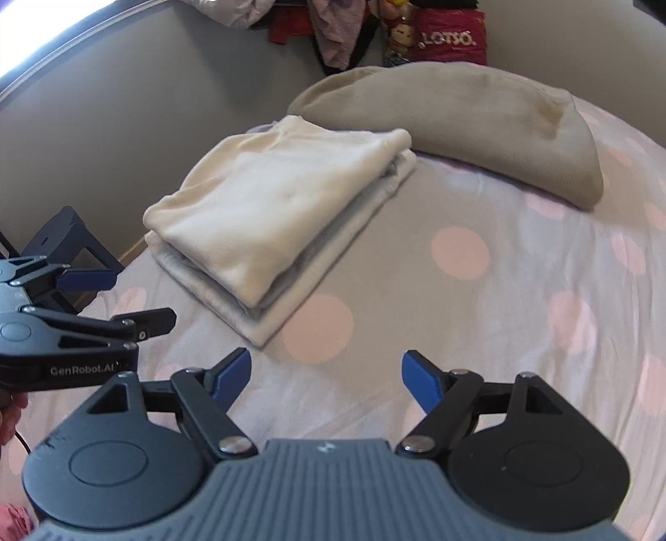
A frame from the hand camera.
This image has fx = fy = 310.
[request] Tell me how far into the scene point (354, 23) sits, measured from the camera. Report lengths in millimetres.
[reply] The depth of point (354, 23) is 1039 mm.
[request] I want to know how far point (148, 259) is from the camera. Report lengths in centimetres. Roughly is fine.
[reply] Point (148, 259) appears at a camera distance of 41 cm.
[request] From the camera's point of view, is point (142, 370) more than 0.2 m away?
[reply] Yep.
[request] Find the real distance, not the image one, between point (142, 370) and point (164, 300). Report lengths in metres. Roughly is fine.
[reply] A straight line from point (142, 370) to point (164, 300) would be 0.10 m long.
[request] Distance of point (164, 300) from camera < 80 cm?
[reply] Yep.
